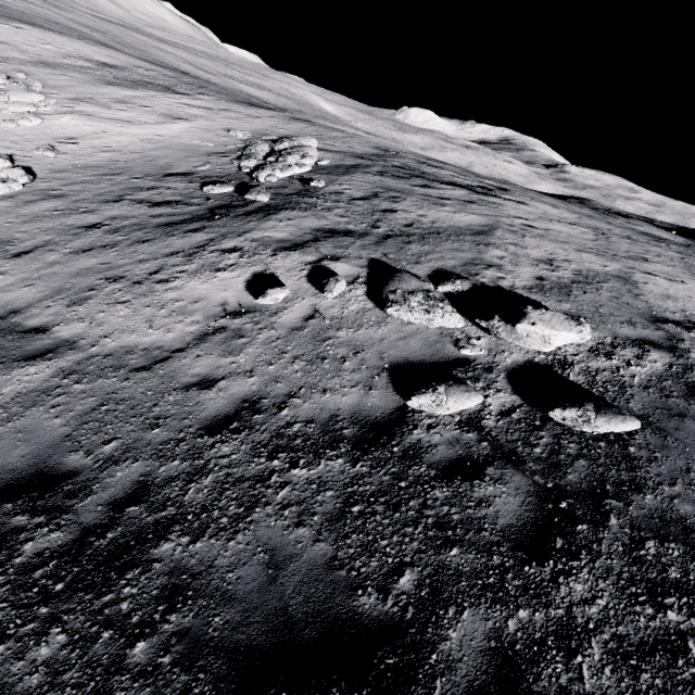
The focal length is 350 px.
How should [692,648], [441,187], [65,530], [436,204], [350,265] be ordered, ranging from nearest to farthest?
1. [692,648]
2. [65,530]
3. [350,265]
4. [436,204]
5. [441,187]

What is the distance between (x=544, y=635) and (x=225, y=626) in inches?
114

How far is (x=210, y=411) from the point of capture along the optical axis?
5.37 metres

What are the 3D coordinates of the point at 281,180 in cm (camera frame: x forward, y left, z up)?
(1306, 247, 627)

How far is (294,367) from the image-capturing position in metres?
6.02

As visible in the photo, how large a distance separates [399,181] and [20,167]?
14.1m

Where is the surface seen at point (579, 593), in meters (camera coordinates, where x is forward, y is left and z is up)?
(3.36, -2.24, -2.38)

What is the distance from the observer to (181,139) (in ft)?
55.8

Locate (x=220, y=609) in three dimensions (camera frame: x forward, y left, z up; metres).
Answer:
(3.34, 1.22, -2.52)

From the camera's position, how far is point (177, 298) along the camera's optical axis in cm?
762

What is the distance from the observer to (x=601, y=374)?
5.98m

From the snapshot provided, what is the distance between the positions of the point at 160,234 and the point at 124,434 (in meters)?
6.84

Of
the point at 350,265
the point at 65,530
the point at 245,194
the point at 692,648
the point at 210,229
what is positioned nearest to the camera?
the point at 692,648

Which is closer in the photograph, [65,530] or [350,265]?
[65,530]

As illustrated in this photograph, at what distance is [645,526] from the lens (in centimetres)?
384

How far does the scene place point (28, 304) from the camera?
7.81 metres

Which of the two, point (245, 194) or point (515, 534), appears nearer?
point (515, 534)

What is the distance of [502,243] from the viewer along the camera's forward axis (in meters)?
10.2

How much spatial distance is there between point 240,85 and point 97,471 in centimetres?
9462

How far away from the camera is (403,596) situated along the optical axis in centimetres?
337

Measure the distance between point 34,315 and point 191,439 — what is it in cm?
560

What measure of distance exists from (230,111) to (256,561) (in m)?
26.1

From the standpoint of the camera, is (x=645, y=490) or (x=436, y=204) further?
(x=436, y=204)
